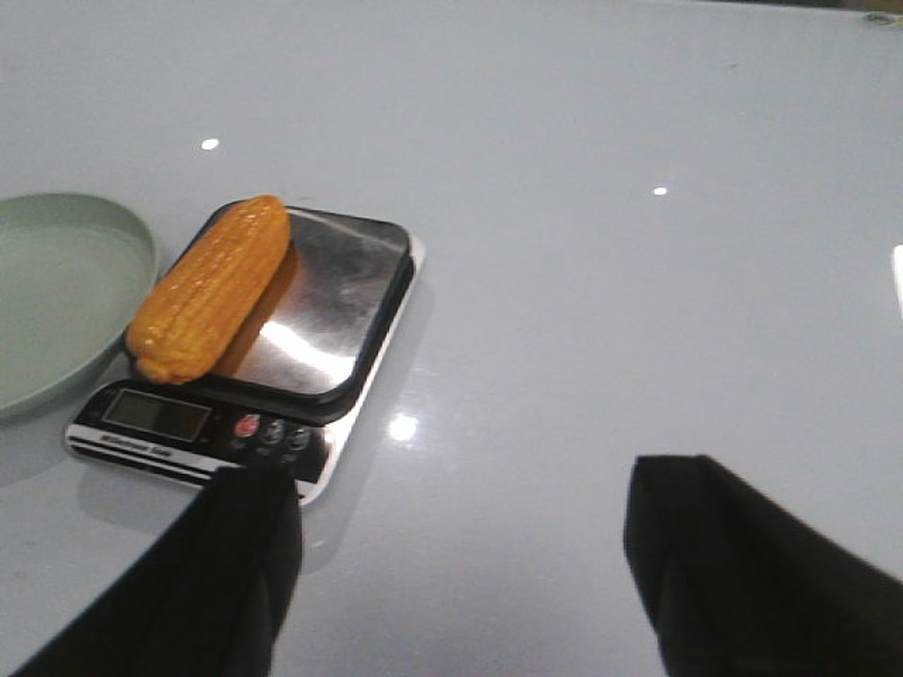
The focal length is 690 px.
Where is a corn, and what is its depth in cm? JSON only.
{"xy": [195, 309], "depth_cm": 34.9}
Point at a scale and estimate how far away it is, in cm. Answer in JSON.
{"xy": [280, 401], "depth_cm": 37.1}
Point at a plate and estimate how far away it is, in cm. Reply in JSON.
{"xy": [79, 260], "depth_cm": 47.9}
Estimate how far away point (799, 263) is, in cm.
46.3
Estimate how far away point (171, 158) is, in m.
0.569
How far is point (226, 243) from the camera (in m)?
0.382
